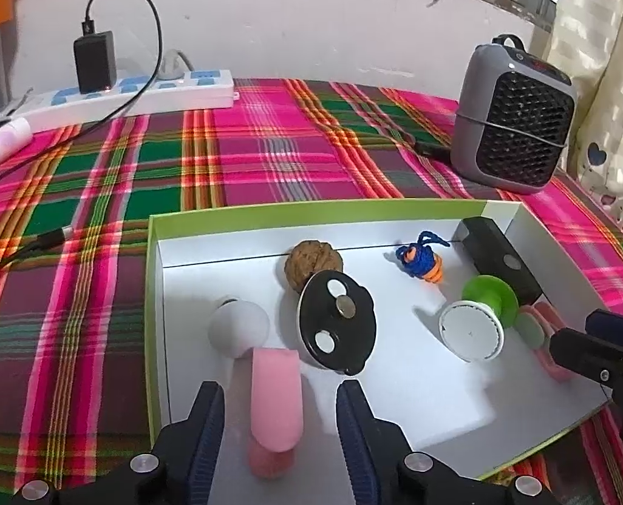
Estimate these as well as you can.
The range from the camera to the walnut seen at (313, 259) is 17.5 centimeters.
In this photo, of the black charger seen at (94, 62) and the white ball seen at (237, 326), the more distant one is the black charger.
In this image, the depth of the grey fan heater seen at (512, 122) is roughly 27.3 centimeters.
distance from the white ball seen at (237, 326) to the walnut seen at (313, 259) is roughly 5.0 centimeters
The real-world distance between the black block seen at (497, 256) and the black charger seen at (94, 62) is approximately 40.5 centimeters.
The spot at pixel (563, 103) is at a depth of 25.9 centimeters.
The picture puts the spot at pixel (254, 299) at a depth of 18.0 centimeters.
